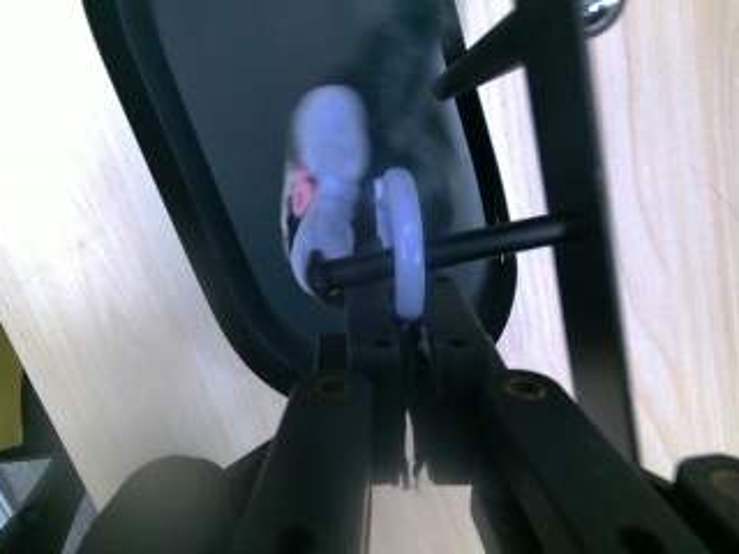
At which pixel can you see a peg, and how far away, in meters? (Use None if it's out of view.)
<490, 243>, 0.093 m
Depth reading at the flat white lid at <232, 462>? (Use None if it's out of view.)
None
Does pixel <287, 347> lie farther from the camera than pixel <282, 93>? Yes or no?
Yes.
